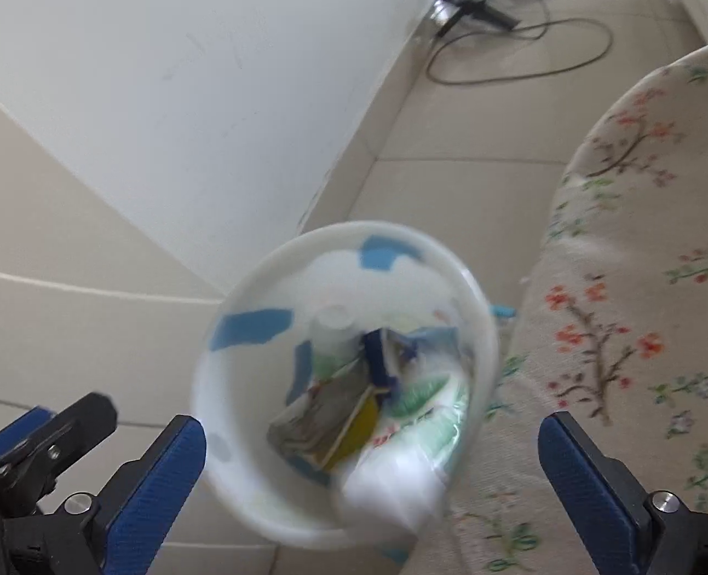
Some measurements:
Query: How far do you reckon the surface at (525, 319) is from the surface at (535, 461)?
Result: 5.8 centimetres.
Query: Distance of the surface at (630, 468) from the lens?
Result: 10.2 centimetres.
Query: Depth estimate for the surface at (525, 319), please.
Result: 14.9 centimetres.
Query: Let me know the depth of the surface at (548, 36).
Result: 71.3 centimetres.
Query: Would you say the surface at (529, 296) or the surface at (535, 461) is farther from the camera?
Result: The surface at (529, 296).
